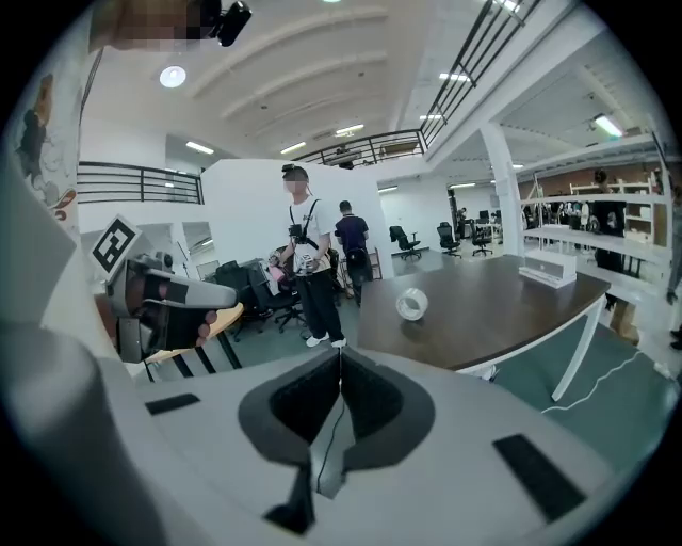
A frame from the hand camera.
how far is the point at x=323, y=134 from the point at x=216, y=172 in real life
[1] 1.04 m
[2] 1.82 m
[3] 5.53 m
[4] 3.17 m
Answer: [3]
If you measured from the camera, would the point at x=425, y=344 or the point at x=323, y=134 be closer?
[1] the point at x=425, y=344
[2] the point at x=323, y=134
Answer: [1]
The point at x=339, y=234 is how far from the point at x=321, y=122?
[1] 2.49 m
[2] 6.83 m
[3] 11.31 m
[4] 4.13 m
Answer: [2]
